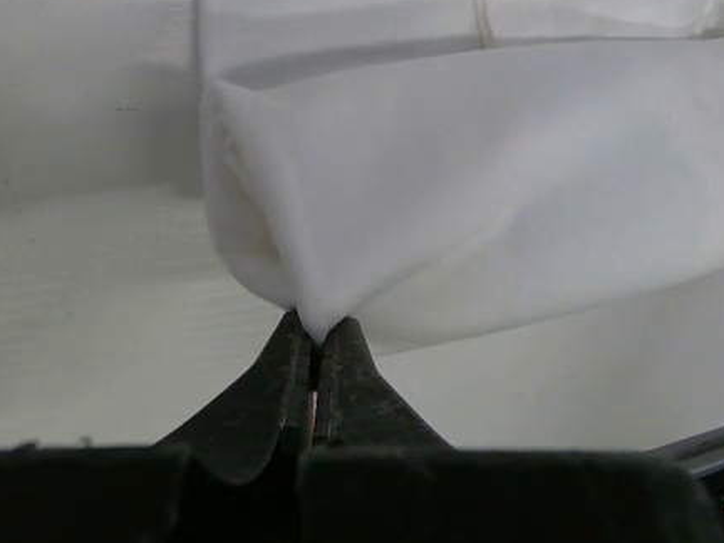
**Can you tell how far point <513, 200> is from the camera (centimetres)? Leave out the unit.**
15.8

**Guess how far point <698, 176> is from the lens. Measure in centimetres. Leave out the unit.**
18.1

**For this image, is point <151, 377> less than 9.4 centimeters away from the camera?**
No

